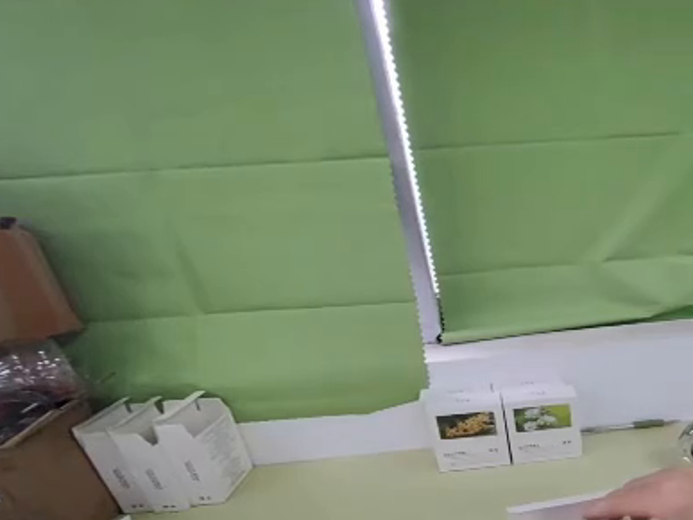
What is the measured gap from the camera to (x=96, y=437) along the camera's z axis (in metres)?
0.64

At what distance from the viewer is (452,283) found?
0.69 m

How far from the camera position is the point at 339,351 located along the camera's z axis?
627 millimetres

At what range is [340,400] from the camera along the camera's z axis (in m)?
0.62

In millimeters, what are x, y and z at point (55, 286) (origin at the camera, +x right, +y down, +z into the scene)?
(-281, 47, 706)

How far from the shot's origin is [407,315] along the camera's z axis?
1.992ft

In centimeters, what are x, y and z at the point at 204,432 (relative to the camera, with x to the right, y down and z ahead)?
(-14.3, 23.2, 61.2)

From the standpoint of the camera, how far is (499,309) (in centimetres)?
67.2

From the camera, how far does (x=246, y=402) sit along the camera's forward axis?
66.0 cm

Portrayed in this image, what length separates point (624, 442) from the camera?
553 millimetres

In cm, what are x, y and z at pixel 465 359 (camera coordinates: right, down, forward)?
(12.4, 14.1, 61.0)

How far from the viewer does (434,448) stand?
0.58 metres
